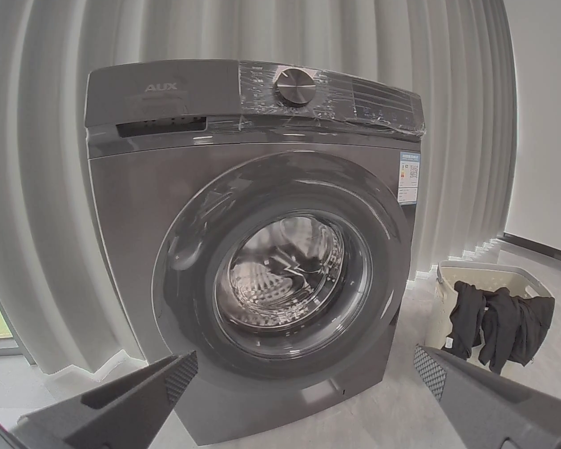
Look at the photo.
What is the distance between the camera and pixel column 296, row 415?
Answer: approximately 51.5 cm
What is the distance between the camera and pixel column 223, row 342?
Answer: approximately 36.2 cm
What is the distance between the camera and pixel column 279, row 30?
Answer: approximately 66.4 cm
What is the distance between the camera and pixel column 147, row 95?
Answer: approximately 26.1 cm
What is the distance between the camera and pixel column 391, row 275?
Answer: approximately 42.9 cm
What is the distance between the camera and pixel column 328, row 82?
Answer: approximately 33.6 cm
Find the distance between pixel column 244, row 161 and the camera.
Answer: approximately 32.4 cm
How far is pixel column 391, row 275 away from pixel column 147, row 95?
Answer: approximately 51.1 cm
